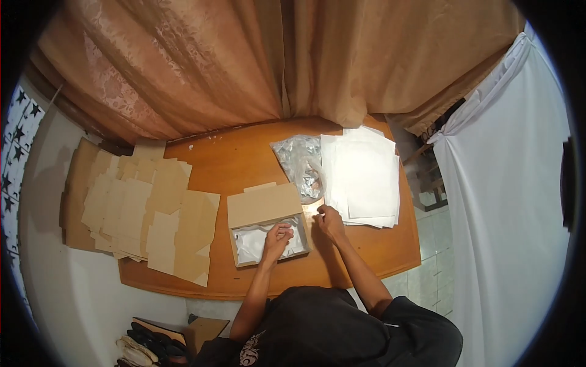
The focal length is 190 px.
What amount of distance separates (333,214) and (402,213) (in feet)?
1.229

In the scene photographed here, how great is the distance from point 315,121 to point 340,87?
0.316 m

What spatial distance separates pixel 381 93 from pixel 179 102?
0.813 m

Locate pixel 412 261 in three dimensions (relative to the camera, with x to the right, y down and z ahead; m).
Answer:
(0.528, 0.326, 0.618)

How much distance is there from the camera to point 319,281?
0.638 meters

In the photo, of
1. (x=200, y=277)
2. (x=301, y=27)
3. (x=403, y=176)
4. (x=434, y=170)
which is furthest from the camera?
(x=434, y=170)

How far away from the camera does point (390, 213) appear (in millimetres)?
668

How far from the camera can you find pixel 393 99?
673 millimetres

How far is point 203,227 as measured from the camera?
712mm

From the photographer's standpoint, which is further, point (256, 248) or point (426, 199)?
point (426, 199)

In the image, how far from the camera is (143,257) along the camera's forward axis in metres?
0.617

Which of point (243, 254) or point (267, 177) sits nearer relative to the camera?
point (243, 254)

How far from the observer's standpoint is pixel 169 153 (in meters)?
0.811

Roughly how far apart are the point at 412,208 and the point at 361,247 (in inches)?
11.92

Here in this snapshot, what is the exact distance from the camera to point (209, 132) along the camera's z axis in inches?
33.43

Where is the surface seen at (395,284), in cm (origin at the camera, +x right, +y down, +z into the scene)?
(88.4, 81.8, 119.7)

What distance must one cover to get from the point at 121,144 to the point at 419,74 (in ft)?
4.913

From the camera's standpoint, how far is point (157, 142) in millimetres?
796

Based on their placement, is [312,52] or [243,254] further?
[243,254]

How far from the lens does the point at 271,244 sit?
499 mm

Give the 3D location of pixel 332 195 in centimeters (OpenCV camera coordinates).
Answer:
(17.2, 4.2, 71.8)

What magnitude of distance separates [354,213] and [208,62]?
0.708m

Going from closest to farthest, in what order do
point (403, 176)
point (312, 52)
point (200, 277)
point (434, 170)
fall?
1. point (312, 52)
2. point (200, 277)
3. point (403, 176)
4. point (434, 170)
